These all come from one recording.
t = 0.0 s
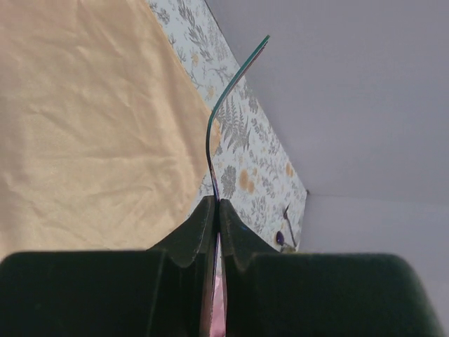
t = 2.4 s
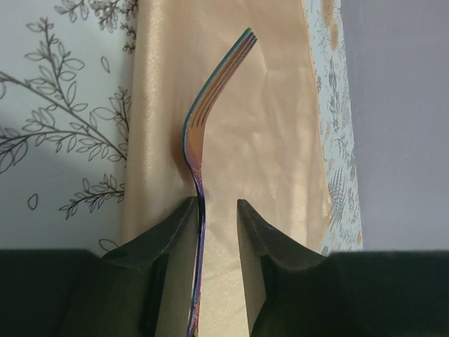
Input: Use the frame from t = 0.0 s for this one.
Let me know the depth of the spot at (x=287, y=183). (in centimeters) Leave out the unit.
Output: 80.4
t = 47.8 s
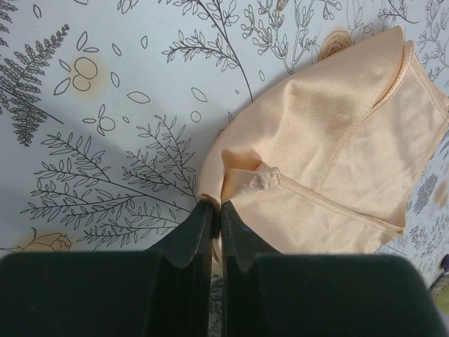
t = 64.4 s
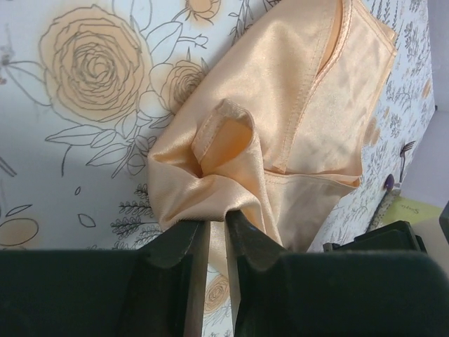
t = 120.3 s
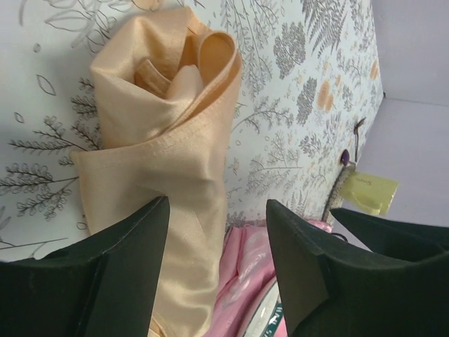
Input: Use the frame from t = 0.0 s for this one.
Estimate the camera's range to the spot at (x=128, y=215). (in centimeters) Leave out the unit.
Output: 30.5
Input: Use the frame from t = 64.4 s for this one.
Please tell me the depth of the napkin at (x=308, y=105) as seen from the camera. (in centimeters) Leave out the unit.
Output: 21.1
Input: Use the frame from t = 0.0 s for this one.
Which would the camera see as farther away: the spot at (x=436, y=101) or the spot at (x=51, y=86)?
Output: spot at (x=436, y=101)
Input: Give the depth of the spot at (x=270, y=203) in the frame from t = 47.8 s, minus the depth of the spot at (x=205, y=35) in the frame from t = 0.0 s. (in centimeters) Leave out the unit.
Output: -23.0
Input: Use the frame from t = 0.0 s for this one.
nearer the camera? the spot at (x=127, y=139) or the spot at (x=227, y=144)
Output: spot at (x=127, y=139)
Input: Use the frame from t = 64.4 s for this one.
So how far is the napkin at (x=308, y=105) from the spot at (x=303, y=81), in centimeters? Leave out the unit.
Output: 3.2
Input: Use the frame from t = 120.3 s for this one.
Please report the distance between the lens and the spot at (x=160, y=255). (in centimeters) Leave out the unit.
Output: 13.3
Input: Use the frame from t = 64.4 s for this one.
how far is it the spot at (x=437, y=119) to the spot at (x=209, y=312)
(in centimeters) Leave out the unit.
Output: 85.8
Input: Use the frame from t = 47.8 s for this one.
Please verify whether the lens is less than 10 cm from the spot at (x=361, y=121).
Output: No.
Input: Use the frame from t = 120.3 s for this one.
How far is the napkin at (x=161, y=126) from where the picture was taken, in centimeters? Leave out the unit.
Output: 12.9
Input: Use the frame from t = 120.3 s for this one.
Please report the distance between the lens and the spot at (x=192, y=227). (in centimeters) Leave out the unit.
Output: 17.0
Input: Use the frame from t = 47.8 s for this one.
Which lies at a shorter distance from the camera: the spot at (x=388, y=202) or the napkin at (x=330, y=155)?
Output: napkin at (x=330, y=155)
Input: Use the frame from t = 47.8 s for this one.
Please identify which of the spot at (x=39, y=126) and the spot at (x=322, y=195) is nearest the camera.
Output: spot at (x=39, y=126)
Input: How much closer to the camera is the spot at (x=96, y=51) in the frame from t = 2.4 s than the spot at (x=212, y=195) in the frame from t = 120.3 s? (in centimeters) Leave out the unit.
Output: 6.2
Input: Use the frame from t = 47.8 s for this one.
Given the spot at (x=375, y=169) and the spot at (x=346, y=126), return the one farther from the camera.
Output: spot at (x=375, y=169)
